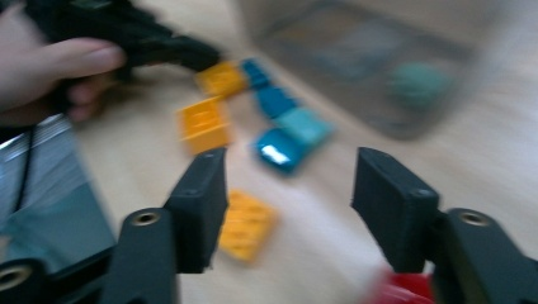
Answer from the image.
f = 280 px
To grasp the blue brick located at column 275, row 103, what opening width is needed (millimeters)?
22 millimeters
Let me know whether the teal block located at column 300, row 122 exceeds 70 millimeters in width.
no
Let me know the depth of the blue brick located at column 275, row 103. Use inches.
7.9 inches
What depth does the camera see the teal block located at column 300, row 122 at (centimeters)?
18.6 centimeters
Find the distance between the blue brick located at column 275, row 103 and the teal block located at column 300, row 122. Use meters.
0.027 meters
